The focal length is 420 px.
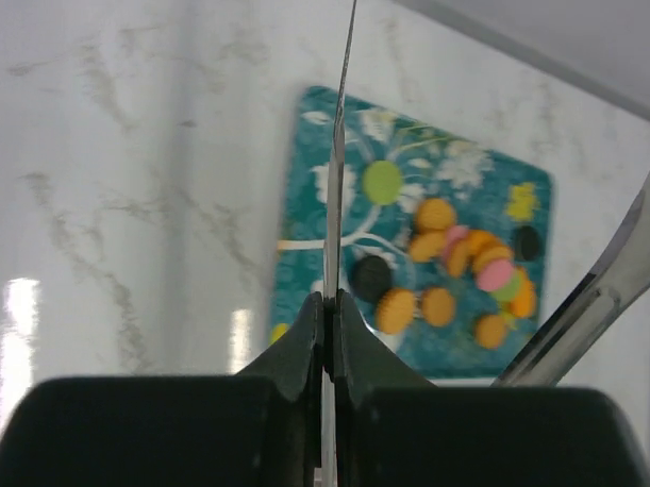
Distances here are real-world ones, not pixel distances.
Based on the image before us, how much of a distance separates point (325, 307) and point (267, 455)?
0.088m

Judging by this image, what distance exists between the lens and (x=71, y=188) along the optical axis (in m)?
0.296

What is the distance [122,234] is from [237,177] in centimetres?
10.0

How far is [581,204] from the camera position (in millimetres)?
597

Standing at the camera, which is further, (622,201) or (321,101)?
(622,201)

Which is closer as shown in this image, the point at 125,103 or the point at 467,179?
the point at 125,103

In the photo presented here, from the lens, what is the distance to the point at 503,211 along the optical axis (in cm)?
50.8

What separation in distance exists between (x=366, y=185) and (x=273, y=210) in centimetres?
9.6

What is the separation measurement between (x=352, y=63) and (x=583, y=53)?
347mm

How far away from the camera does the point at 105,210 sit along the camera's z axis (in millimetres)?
306

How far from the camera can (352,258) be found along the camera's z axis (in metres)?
0.404

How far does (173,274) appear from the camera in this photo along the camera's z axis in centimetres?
32.9

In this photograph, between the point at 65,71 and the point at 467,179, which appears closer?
the point at 65,71

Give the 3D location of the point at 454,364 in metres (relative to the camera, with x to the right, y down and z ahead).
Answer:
(0.149, 0.139, 0.474)

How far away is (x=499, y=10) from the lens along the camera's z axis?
0.464 metres

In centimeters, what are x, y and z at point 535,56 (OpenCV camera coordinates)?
(27.7, -24.5, 53.9)

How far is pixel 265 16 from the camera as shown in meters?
0.362

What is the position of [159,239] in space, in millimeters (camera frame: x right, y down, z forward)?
(-128, -3, 324)

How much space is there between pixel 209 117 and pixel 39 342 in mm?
206

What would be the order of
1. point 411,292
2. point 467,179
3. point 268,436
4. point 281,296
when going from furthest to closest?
point 467,179, point 411,292, point 281,296, point 268,436

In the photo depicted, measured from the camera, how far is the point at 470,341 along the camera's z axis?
484 millimetres

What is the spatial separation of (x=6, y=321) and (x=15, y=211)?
2.92 inches

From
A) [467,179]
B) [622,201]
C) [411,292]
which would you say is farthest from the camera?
[622,201]
